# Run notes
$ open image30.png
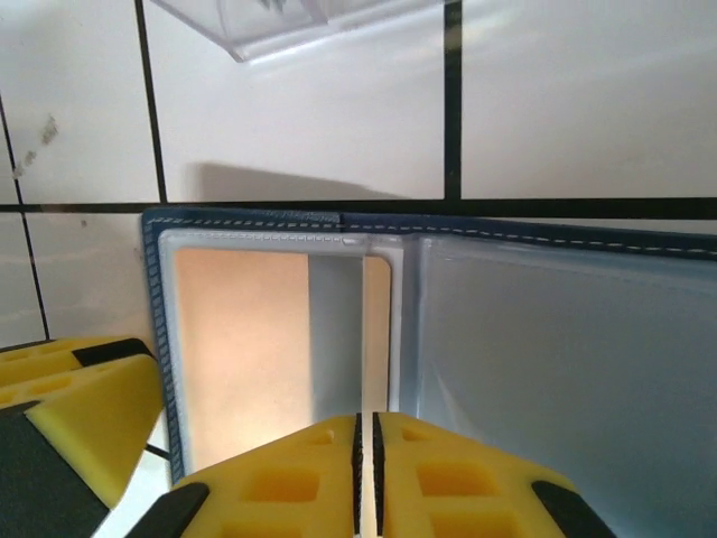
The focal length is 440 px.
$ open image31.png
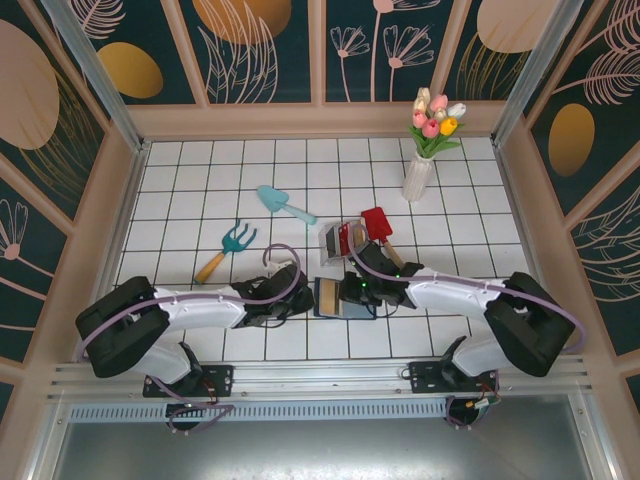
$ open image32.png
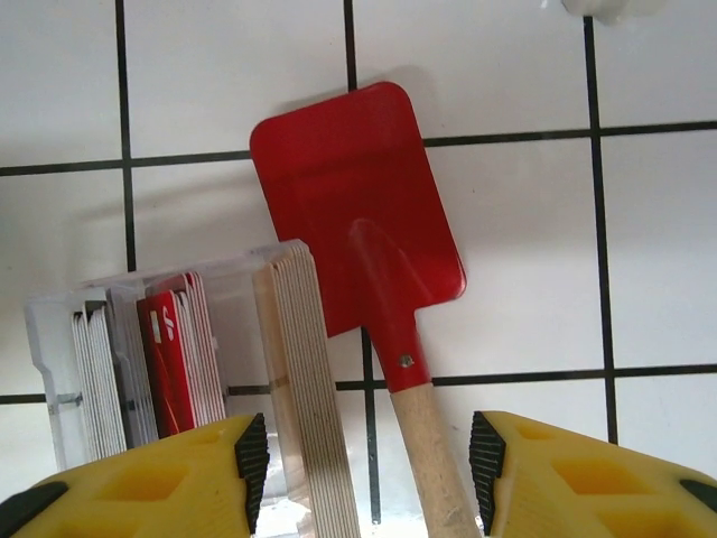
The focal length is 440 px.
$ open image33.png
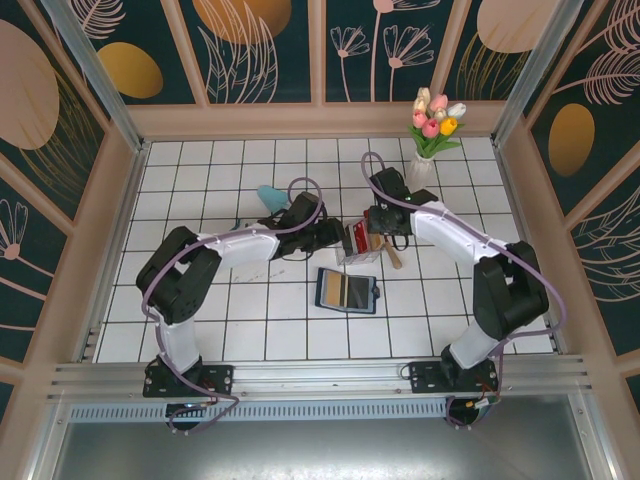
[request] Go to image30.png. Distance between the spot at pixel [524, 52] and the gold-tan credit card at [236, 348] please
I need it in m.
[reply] 0.091 m.
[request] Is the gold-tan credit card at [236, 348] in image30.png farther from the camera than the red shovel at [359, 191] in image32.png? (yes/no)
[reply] No.
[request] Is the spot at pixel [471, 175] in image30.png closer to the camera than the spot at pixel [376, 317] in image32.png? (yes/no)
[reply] Yes.
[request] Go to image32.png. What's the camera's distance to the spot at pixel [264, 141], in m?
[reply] 0.172 m.
